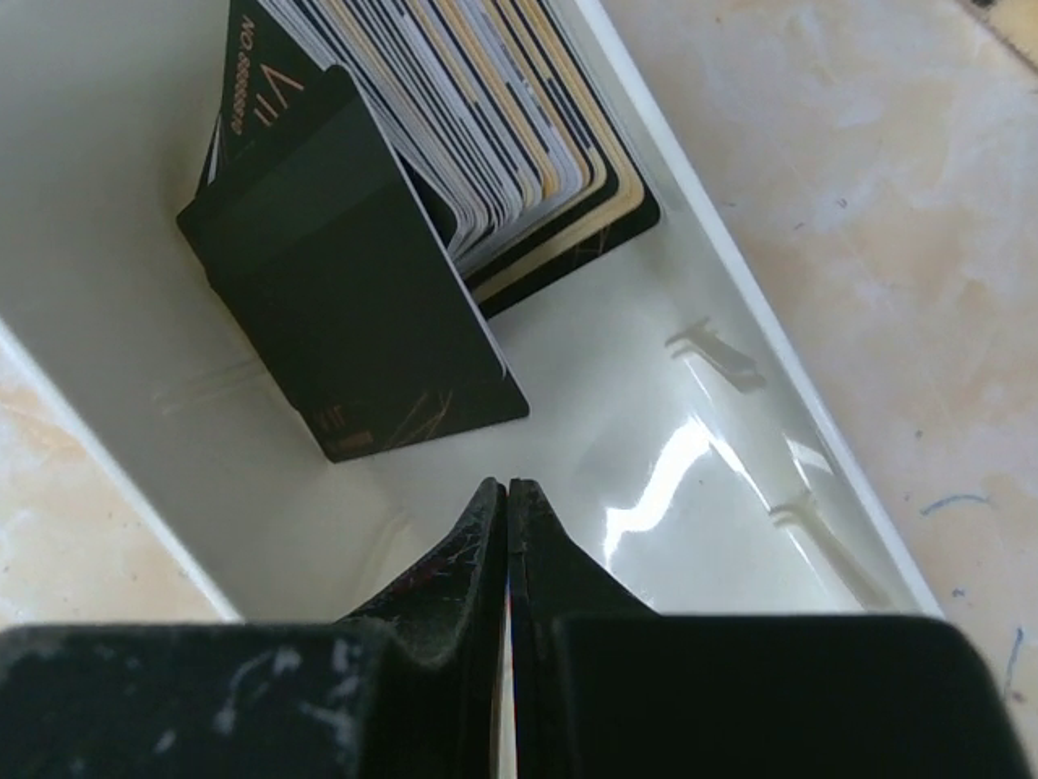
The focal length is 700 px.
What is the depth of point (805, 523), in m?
0.194
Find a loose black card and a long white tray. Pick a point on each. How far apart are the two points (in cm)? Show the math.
Loose black card: pixel (346, 278), depth ≈ 12.5 cm
Long white tray: pixel (39, 325), depth ≈ 11.1 cm
Offset across the image ≈ 4.6 cm
Depth offset = 12.5 - 11.1 = 1.4 cm
Distance = √(offset across the image² + depth offset²) = √(4.6² + 1.4²) = 4.8 cm
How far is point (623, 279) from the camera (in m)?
0.179
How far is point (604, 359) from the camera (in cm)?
18.4
